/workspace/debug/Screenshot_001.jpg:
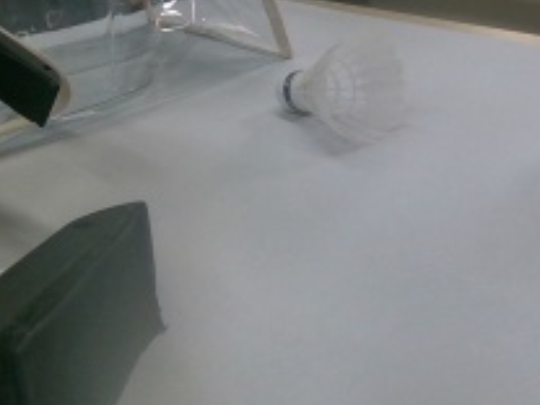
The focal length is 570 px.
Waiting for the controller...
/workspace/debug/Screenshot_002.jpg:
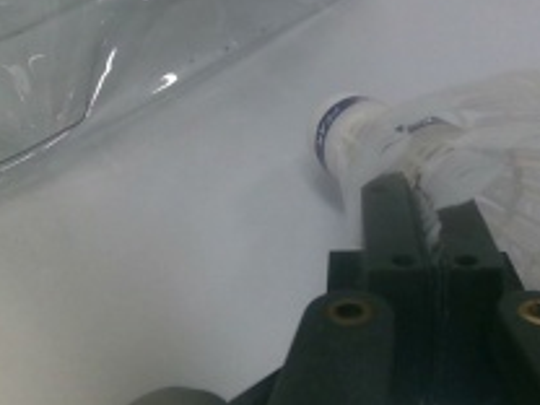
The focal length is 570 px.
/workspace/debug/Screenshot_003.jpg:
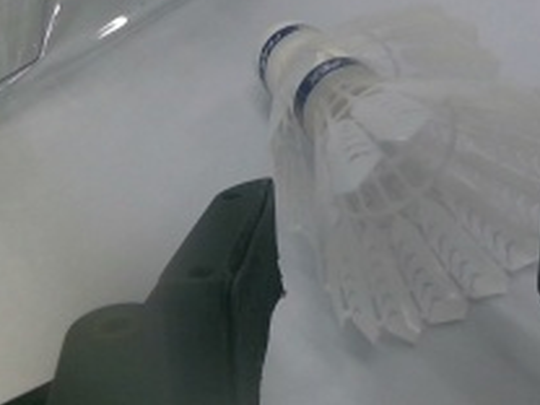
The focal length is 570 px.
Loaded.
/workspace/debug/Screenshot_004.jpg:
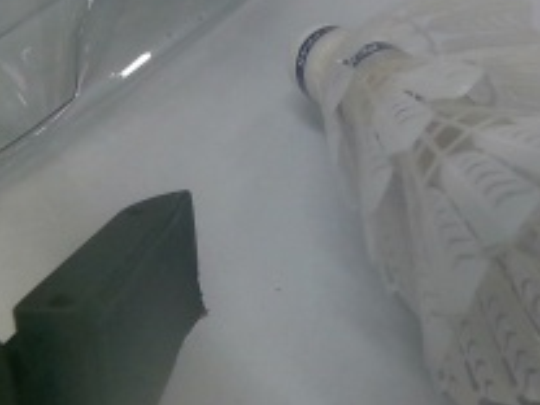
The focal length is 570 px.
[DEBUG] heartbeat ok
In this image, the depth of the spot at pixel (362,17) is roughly 8.3 in.
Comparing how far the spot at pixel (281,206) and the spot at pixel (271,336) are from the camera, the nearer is the spot at pixel (271,336).
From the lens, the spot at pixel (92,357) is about 2.6 in away.
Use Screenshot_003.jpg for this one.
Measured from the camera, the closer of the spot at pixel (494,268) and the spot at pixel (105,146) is the spot at pixel (494,268).
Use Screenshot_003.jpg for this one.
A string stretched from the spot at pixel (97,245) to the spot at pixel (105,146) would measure 1.6 in.
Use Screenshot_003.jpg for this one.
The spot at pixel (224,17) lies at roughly 9.0 in from the camera.
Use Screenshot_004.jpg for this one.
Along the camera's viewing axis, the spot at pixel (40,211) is 8.3 in out.
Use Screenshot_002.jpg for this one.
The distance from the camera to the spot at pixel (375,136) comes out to 5.4 in.
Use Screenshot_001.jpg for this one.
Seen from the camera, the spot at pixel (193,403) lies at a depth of 7.0 in.
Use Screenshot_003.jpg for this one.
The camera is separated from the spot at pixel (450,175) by 5.7 in.
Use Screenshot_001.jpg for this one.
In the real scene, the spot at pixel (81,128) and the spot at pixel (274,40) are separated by 6.8 in, point to point.
